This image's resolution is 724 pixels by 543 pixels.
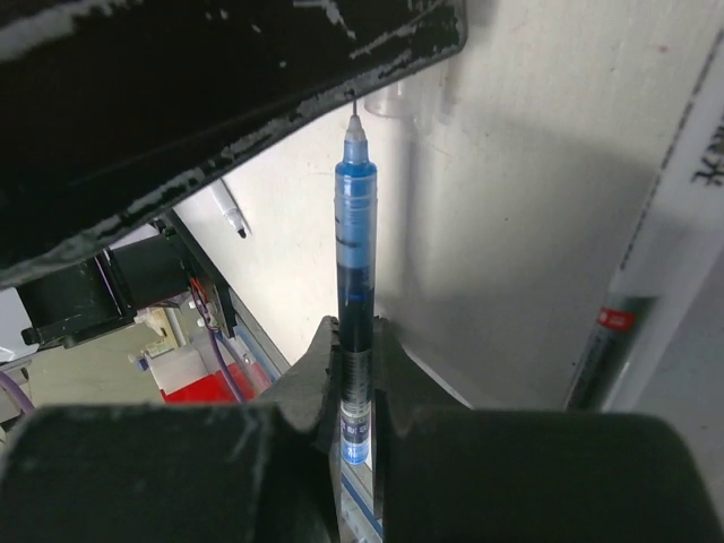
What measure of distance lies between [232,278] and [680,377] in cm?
29.1

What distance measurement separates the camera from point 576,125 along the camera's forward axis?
0.070 meters

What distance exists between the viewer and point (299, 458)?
0.150 ft

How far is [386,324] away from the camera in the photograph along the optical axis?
136 millimetres

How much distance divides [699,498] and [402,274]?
100 millimetres

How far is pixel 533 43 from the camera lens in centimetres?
7.1

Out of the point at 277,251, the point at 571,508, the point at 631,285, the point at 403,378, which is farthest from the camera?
the point at 277,251

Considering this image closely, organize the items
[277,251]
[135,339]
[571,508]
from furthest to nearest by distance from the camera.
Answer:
[135,339]
[277,251]
[571,508]

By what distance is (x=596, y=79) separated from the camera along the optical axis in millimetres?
65

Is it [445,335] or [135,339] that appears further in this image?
[135,339]

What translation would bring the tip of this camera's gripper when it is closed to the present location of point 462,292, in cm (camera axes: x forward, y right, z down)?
(-4.0, 2.6, -1.3)

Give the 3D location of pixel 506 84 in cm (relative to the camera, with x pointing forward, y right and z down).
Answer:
(7.7, 2.5, -3.4)

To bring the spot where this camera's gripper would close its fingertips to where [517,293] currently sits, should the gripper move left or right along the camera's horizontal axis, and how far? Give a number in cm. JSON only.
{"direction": "right", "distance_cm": 3.4}

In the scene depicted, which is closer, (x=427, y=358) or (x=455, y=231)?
(x=455, y=231)

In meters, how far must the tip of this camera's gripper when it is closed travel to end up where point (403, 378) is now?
0.059

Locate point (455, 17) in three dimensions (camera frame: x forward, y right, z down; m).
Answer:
(0.070, 0.015, -0.041)

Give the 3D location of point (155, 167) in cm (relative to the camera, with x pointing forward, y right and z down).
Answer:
(6.0, -2.9, -1.5)

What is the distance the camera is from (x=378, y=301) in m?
0.147

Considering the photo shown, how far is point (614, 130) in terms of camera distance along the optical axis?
6.5 centimetres

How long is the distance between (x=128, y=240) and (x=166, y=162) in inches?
15.44

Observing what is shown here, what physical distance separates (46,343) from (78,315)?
30mm

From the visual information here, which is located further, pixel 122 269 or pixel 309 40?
pixel 122 269

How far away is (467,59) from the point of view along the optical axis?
82 mm

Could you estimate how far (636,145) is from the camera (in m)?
0.063

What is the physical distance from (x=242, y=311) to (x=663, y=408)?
0.307 m

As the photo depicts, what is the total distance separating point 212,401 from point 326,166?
549 millimetres

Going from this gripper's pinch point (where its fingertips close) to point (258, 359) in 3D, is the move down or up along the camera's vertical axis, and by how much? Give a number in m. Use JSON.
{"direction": "down", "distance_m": 0.050}
